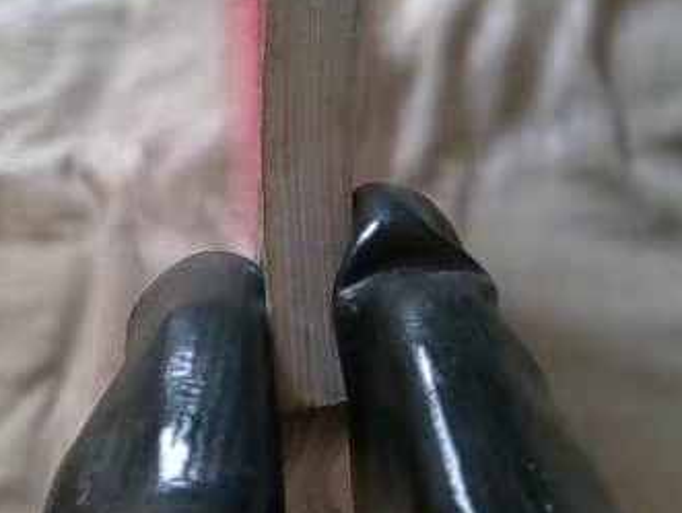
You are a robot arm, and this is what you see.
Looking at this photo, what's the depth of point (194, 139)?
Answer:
25.6 centimeters
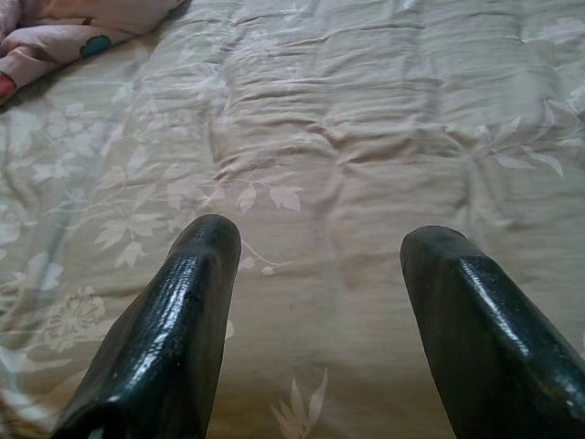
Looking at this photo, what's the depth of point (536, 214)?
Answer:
25.8 centimeters
